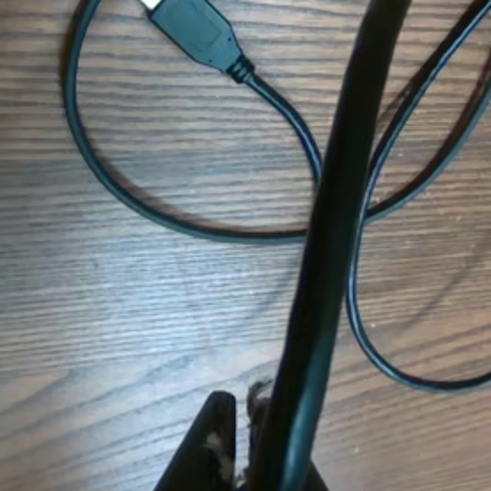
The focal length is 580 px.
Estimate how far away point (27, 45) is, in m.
0.170
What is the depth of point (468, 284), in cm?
26.4
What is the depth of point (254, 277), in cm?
23.1
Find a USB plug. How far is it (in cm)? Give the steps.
Position in the image: (185, 15)
Edge pixels: (170, 39), (208, 1)
Size in pixels = sqrt((208 - 170)^2 + (39 - 1)^2) = 54 px
Physical size: about 1.6 cm
Depth = focal length * physical size / size in pixels = 580 * 1.6 / 54 = 17.2 cm
